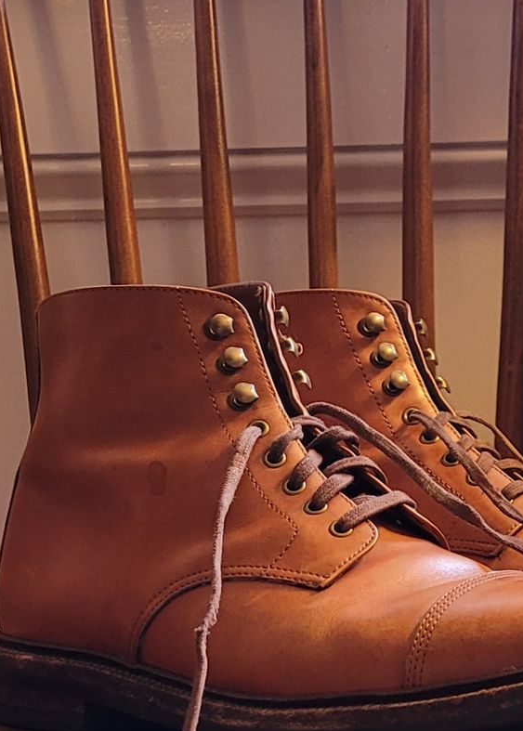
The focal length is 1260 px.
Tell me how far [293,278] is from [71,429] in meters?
0.39

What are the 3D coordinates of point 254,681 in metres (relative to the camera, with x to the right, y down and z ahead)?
(0.00, 0.10, 0.40)

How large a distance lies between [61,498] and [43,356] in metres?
0.07

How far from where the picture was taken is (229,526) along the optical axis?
45 cm

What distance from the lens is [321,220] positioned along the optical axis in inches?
29.1

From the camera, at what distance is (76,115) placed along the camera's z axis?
0.88 metres

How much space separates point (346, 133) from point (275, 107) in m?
0.05

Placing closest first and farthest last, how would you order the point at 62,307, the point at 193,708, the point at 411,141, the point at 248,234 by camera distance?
the point at 193,708, the point at 62,307, the point at 411,141, the point at 248,234

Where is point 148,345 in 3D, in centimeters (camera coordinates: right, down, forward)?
(-4, -1, 49)

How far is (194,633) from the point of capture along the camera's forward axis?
1.38 feet

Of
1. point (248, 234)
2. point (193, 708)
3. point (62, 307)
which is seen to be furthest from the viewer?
point (248, 234)

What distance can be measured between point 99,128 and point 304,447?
1.09 feet

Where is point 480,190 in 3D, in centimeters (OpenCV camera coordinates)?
(15, -12, 86)

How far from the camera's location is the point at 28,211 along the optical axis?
723mm

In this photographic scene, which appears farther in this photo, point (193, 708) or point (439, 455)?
point (439, 455)

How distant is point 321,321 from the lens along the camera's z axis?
60cm

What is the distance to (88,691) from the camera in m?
0.45

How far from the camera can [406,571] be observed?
0.42 m

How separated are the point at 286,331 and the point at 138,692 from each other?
0.21 metres

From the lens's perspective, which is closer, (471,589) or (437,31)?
(471,589)

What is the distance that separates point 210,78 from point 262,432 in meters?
0.34

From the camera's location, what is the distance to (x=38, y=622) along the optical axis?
1.58ft
